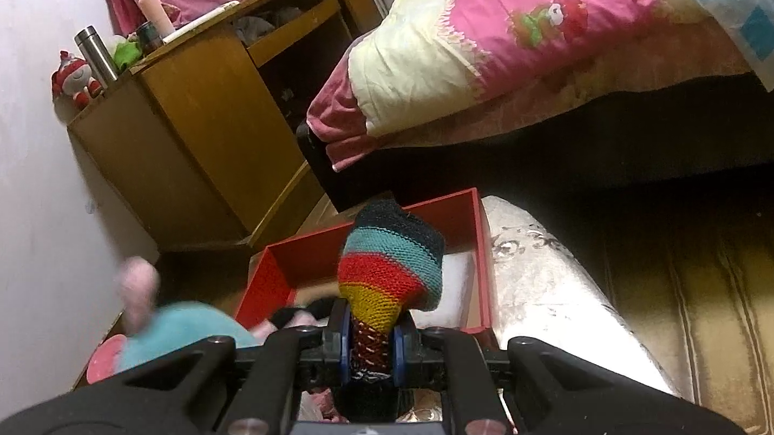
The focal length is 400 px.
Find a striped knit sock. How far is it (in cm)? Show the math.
Pixel: (391, 254)
Opposite edges: (339, 287), (440, 295)
Span in pixels = sqrt((440 - 339)^2 + (295 - 287)^2) = 101 px
Real span ≈ 3.1 cm
Depth = focal length * real span / span in pixels = 400 * 3.1 / 101 = 12.3 cm
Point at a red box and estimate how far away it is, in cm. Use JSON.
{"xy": [295, 266], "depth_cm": 53.4}
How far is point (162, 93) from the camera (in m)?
0.778
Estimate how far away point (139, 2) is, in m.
0.930
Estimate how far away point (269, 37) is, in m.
1.088
